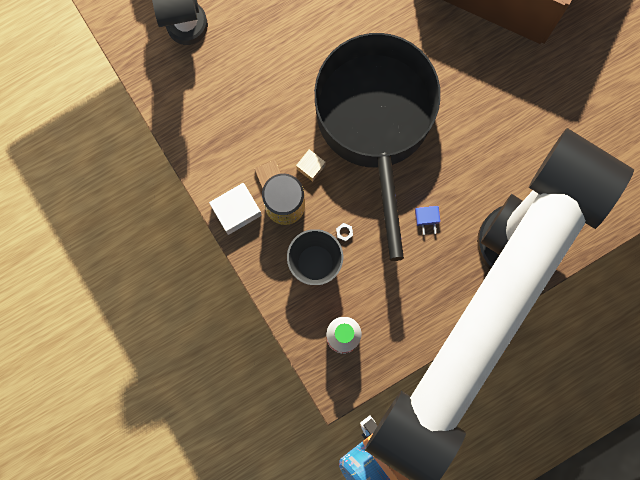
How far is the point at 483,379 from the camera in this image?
163.9cm

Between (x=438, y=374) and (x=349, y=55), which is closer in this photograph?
(x=438, y=374)

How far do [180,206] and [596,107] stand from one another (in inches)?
38.28

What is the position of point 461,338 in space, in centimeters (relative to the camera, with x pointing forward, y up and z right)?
(162.9, -12.7, 18.3)

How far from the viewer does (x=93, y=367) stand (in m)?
2.65

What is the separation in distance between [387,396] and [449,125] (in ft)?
2.48

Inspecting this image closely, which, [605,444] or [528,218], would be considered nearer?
[528,218]

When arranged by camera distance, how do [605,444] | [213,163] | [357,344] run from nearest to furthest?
[357,344], [213,163], [605,444]

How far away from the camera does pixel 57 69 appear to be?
8.948ft

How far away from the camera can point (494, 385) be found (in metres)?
2.64

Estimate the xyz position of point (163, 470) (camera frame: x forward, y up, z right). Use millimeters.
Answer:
(2624, -480, -326)

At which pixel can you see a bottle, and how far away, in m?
[343, 335], 1.927 m

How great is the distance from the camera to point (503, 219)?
1936 millimetres

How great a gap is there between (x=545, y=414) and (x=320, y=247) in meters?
0.82

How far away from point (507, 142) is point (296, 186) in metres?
0.38

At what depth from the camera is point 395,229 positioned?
1.94 metres

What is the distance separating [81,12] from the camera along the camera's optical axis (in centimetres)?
212.3

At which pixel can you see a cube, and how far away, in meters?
[310,165], 2.056 meters

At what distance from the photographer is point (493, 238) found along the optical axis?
76.71 inches
